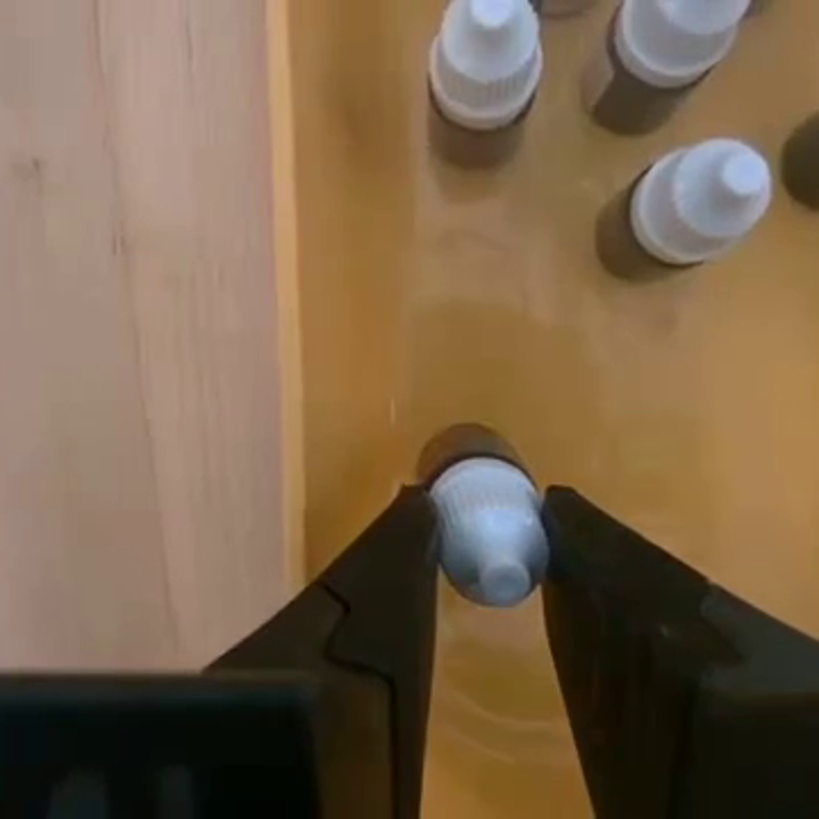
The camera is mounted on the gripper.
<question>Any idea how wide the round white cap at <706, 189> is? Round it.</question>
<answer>Probably around 2cm.</answer>
